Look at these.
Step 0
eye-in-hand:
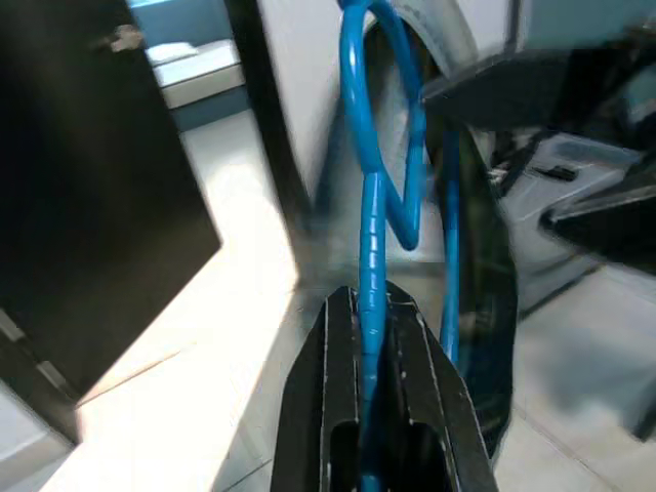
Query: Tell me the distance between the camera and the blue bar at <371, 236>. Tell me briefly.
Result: About 3.4 in from the camera.
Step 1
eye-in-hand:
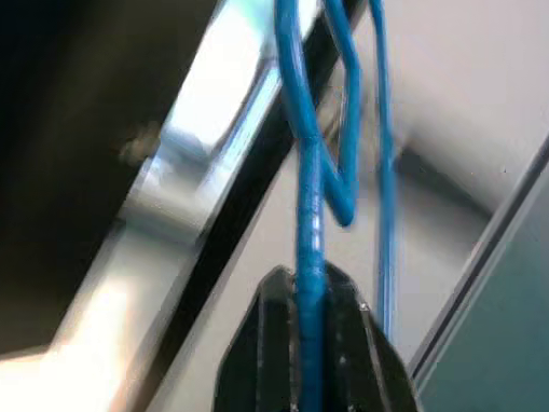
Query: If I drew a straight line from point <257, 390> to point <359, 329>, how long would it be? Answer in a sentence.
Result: My estimate is 0.9 in.
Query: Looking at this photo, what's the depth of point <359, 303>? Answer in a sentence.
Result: It's about 3.3 in away.
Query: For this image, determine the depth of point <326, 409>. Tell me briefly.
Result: Approximately 2.7 in.
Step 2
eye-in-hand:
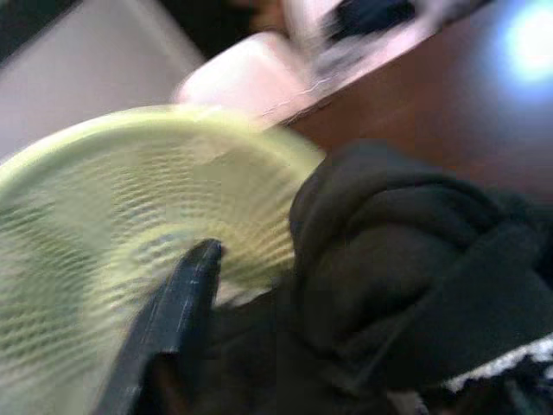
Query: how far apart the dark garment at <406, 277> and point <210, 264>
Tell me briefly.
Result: About 1.9 in, straight-line.
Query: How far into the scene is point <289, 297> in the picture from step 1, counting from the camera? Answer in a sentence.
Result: Point <289, 297> in the picture from step 1 sits about 3.3 in away.
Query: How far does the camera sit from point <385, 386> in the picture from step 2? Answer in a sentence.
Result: It's about 2.6 in away.
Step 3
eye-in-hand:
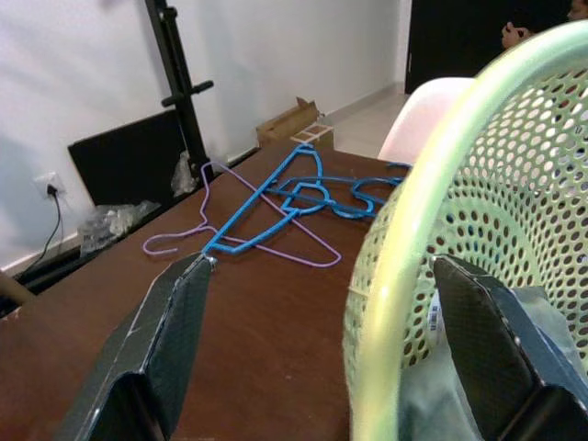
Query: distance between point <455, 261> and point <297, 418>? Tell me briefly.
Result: About 9.9 in.
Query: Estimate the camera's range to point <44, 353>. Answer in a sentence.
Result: The camera is 15.6 in from point <44, 353>.
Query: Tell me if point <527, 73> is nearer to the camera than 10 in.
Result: yes
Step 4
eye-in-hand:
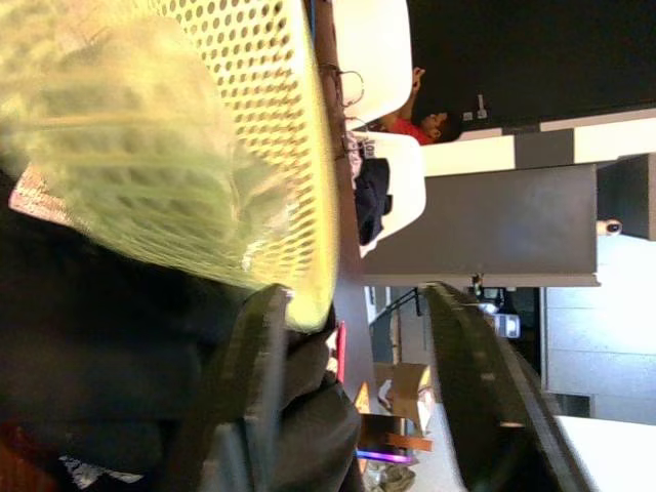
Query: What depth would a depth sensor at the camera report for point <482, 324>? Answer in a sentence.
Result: I'd say 3.4 in.
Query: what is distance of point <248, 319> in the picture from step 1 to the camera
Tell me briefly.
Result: Looks like 3.2 in.
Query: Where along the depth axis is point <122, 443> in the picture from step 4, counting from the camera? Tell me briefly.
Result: Roughly 7.3 in.
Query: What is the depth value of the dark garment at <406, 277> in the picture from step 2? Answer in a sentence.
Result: The dark garment at <406, 277> in the picture from step 2 sits about 2.8 in away.
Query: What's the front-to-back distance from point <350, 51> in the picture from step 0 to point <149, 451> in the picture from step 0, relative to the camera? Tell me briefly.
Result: Roughly 35.7 in farther from the camera.
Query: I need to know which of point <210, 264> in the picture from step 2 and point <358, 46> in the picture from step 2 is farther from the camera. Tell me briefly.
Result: Point <358, 46> in the picture from step 2, I'd say.
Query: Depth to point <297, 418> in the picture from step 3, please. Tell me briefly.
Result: Roughly 11.9 in from the viewpoint.
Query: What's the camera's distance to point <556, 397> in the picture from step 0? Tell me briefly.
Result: Around 35.7 in.
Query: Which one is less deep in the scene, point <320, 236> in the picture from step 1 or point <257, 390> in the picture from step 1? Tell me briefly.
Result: Point <257, 390> in the picture from step 1.
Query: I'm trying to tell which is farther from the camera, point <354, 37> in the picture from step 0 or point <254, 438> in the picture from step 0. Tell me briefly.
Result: Point <254, 438> in the picture from step 0, I'd say.
